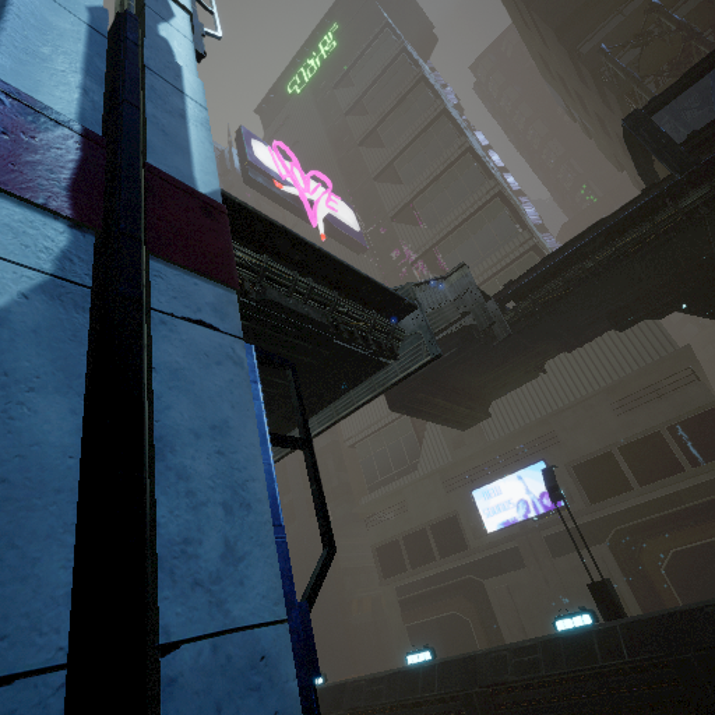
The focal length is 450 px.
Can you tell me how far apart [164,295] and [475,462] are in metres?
32.1

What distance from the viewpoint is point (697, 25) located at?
2530 centimetres

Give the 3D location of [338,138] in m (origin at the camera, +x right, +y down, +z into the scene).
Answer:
(-2.25, -24.71, 51.35)

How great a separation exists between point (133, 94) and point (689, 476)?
27.9m

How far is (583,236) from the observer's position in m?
14.9

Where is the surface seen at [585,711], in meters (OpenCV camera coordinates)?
(5.90, 9.20, 11.57)

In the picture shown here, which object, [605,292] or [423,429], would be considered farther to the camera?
[423,429]

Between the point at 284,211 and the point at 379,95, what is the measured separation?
746 inches

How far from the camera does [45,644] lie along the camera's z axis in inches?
65.5

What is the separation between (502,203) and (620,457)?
69.4ft

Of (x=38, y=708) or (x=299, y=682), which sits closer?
(x=38, y=708)

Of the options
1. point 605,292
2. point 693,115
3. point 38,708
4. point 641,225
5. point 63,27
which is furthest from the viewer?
point 693,115

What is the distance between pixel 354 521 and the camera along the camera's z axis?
39.7 m

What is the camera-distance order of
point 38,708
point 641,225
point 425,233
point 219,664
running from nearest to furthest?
point 38,708 < point 219,664 < point 641,225 < point 425,233

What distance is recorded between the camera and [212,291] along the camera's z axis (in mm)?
3571

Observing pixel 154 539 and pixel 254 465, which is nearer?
pixel 154 539

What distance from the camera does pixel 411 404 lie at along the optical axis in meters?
17.7

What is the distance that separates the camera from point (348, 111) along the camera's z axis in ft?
170

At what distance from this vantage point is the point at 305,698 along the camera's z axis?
263 cm

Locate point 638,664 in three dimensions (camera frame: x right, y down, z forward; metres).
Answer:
(6.89, 7.55, 11.05)

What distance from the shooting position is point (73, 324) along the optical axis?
2.50 m

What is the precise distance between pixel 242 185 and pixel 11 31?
225ft

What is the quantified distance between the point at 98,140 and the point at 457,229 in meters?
36.6
